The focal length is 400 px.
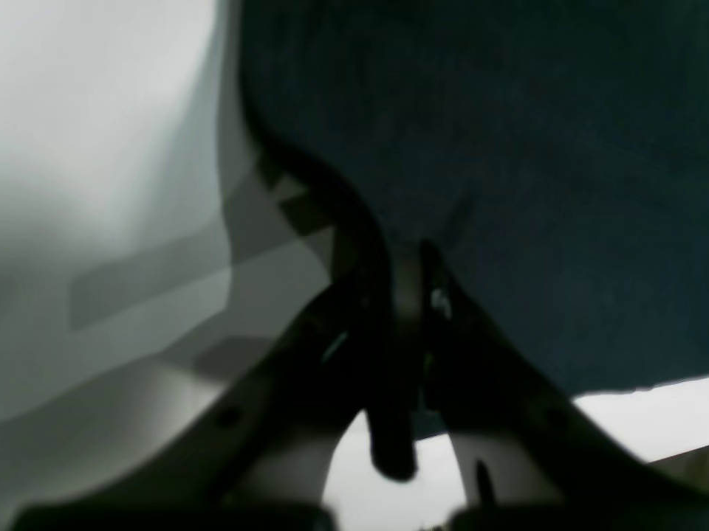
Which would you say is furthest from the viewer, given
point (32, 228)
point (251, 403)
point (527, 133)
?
point (527, 133)

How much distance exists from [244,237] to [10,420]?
7.1 cm

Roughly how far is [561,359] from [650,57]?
0.137 metres

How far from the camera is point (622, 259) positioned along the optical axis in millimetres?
162

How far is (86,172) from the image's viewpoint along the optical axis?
0.105 meters

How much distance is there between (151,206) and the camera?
0.112 meters

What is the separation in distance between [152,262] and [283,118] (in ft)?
0.173

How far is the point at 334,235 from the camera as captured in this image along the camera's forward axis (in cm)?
12.2

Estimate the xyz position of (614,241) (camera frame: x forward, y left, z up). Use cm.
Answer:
(16.1, -11.1, 1.0)

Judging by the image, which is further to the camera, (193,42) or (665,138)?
(665,138)

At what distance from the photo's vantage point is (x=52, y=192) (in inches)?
4.06

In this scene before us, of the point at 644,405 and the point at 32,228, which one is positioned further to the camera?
the point at 644,405

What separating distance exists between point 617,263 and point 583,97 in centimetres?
7.0

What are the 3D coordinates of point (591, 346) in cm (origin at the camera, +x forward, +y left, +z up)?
(16.0, -10.1, -3.5)

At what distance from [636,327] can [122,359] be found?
0.196 m

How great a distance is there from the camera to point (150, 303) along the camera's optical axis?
0.114 meters

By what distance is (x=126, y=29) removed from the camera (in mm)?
106

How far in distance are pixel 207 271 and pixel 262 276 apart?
0.049 ft

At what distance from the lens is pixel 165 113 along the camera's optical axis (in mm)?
111

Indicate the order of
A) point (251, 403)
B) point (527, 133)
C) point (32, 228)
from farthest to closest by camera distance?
point (527, 133)
point (32, 228)
point (251, 403)

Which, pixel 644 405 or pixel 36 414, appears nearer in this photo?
pixel 36 414

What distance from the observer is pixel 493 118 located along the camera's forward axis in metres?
0.142

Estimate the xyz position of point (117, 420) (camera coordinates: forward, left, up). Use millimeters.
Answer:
(115, 64, -42)
